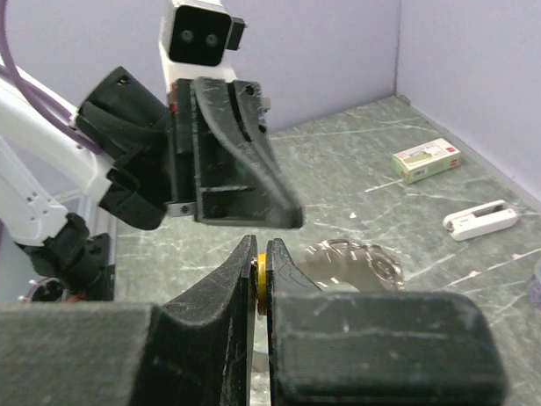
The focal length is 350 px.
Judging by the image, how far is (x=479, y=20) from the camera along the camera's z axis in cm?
57.2

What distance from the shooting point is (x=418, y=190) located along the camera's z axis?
2.058 feet

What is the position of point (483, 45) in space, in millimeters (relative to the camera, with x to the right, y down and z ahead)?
(368, -272, 581)

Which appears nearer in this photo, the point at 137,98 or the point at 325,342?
the point at 325,342

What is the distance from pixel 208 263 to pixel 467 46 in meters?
0.609

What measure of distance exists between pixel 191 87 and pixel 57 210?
0.385 metres

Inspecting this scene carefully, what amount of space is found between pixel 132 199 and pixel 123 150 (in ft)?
0.184

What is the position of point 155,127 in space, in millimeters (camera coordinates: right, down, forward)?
(-100, -65, 300)

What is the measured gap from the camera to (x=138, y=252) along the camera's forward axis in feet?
2.119

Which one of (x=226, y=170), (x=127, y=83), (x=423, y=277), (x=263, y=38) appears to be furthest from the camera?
(x=263, y=38)

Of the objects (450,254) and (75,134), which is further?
(450,254)

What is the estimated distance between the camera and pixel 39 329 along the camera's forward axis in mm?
33

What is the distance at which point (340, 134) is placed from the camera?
2.586 feet

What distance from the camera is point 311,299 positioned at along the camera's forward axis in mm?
35

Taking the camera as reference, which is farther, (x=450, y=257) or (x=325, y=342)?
(x=450, y=257)

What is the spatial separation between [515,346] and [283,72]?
0.654 meters

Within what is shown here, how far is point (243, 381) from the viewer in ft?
0.218

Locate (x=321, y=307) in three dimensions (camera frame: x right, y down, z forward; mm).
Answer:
(5, 10, 34)

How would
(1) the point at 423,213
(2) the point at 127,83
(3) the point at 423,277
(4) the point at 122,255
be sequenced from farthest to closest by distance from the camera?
(4) the point at 122,255 → (1) the point at 423,213 → (3) the point at 423,277 → (2) the point at 127,83

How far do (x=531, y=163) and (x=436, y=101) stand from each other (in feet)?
0.835

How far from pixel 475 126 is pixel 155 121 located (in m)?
0.627

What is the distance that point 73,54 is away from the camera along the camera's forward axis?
641mm

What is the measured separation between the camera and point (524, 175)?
592 millimetres
